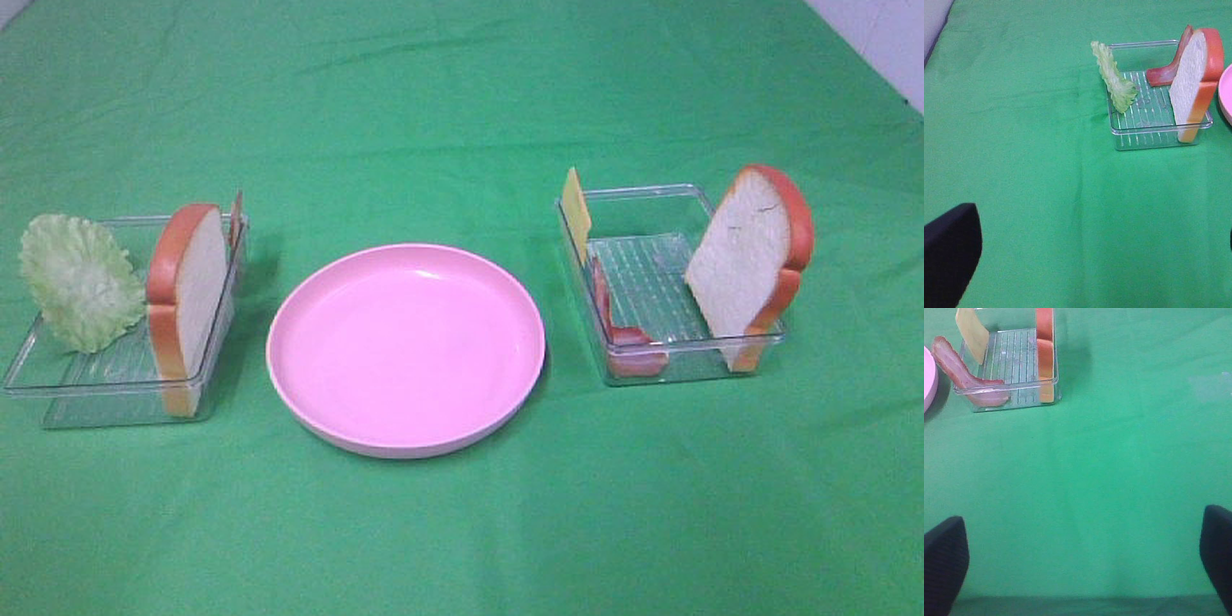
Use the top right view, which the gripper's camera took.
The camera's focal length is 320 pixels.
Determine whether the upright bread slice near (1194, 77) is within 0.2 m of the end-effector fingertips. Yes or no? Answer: no
